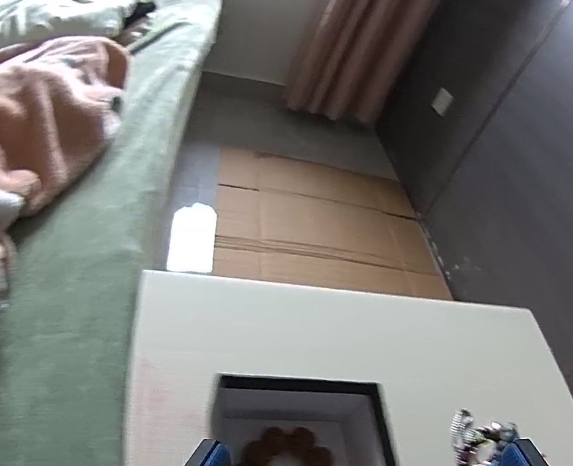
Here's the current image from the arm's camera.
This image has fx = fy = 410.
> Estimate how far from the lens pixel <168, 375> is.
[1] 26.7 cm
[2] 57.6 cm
[1]
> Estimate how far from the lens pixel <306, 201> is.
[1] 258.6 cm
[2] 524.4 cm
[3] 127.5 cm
[3]
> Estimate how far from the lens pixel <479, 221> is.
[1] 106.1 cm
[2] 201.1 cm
[1]
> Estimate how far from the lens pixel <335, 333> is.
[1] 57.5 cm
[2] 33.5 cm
[2]
